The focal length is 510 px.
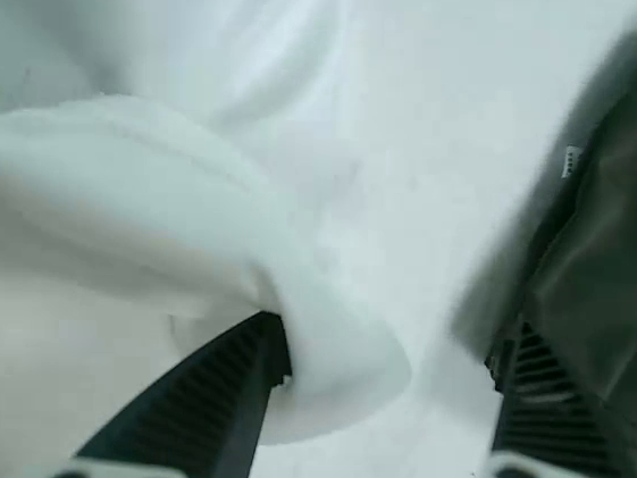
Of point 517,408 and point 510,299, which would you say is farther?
point 510,299

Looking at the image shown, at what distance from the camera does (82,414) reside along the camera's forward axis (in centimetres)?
15.8

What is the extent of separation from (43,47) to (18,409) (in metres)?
0.108

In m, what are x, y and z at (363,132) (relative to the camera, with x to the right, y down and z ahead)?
(0.016, -0.036, 0.175)

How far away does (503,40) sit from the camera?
186 millimetres

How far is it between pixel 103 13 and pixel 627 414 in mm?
214

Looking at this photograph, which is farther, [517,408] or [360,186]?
[360,186]

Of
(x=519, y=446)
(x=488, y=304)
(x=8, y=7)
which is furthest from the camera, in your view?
(x=488, y=304)

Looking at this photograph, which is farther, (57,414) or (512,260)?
(512,260)

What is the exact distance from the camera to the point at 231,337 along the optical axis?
0.117 metres

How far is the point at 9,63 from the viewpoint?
0.503ft

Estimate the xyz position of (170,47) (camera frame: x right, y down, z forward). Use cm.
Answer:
(-4.6, -6.0, 16.1)

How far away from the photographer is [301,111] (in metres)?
0.170

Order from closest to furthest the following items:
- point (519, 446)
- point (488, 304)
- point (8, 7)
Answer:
point (519, 446), point (8, 7), point (488, 304)

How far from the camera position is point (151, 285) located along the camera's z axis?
15.3 cm

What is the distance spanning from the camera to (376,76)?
17.6 centimetres

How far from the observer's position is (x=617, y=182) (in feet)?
0.584

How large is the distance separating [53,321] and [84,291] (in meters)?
0.013

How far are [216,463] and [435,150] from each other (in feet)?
0.434

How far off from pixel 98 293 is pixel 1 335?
0.029m

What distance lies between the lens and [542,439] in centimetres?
8.3

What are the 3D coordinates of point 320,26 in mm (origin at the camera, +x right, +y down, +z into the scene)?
(1, -70, 172)

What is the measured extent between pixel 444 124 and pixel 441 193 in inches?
0.96
